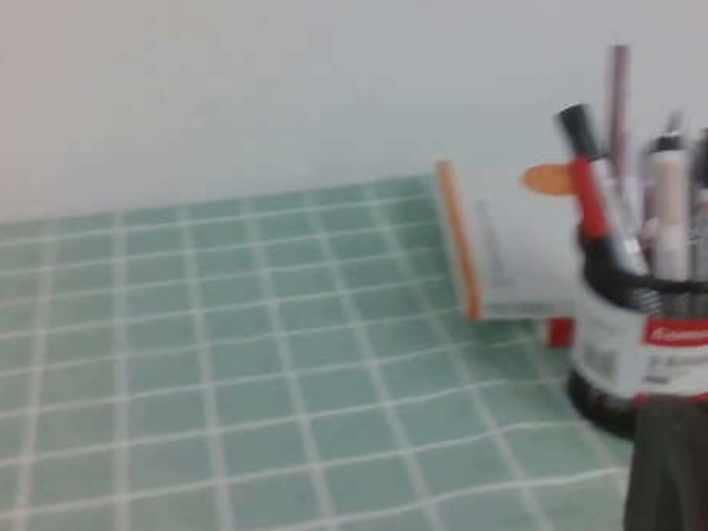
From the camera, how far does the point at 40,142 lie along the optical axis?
0.688m

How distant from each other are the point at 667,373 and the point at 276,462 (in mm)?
202

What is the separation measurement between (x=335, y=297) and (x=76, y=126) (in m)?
0.232

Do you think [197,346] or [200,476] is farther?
[197,346]

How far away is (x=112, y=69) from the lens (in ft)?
2.203

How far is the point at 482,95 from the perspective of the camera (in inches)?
29.03

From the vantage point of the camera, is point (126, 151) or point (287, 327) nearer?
point (287, 327)

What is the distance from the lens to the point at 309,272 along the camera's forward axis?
655 millimetres

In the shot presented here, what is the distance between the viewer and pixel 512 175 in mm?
709

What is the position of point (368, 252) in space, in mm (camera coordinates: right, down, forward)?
(11, -10, 677)

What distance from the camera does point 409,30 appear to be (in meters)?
0.699

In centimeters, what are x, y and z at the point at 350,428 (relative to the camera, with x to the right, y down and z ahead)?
(-0.2, 8.8, 51.5)

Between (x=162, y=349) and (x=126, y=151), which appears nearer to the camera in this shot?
(x=162, y=349)

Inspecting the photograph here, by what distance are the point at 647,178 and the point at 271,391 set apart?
9.24 inches

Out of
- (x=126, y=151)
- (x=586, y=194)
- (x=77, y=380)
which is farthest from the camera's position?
(x=126, y=151)

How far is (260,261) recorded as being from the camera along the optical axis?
66.9 centimetres

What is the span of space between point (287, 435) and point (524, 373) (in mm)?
144

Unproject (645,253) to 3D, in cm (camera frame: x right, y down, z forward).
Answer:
(14.3, -0.6, 47.0)

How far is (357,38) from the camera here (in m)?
0.694

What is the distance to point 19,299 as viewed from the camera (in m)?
0.632

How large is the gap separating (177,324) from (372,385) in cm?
13.9

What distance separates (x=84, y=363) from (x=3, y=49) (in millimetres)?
234

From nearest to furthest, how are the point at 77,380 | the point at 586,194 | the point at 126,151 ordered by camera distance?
1. the point at 586,194
2. the point at 77,380
3. the point at 126,151
